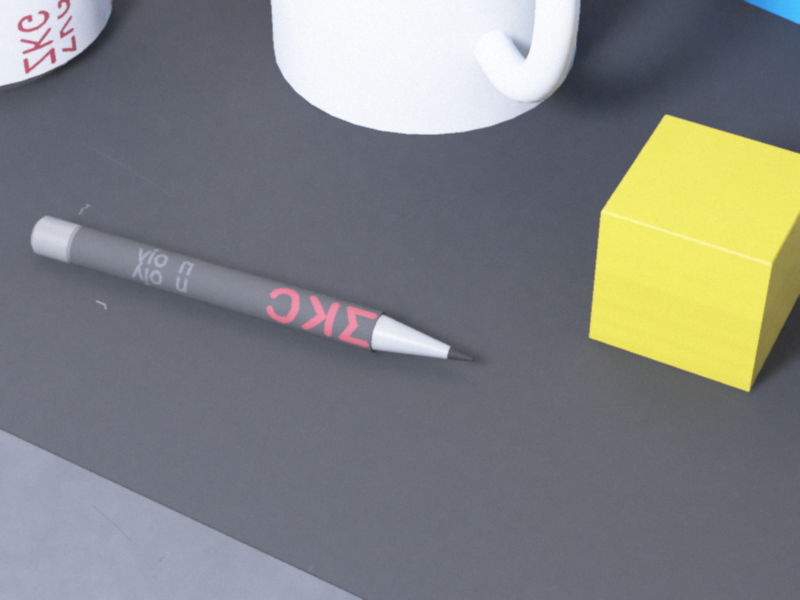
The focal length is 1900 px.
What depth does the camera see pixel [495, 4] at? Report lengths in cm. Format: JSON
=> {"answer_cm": 46.6}
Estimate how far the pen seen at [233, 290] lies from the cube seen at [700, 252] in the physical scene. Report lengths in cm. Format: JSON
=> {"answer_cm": 10.7}
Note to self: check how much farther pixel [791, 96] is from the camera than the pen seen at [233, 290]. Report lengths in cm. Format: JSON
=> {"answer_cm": 6.7}
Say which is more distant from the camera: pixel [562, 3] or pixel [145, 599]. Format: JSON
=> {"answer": "pixel [145, 599]"}
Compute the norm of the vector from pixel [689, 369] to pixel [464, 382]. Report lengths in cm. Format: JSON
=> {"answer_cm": 5.1}
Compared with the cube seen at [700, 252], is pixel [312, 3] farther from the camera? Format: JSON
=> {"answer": true}
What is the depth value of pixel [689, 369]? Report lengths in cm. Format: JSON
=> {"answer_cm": 42.5}
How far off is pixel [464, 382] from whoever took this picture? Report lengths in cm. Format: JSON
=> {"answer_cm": 42.4}
